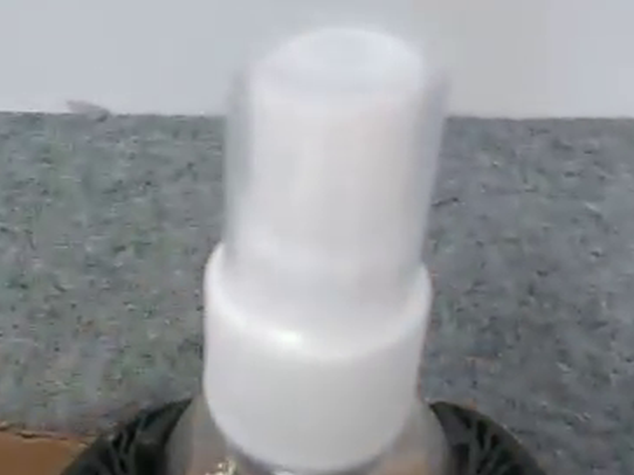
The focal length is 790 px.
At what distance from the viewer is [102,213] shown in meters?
0.278

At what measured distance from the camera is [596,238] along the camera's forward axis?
26.6 centimetres

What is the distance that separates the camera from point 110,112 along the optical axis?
0.988 feet

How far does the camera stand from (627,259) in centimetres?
26.1

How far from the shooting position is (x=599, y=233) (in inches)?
10.52

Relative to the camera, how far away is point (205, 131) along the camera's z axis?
297mm

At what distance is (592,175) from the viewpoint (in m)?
0.279

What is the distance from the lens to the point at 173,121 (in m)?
0.298

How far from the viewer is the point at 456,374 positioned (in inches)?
9.17
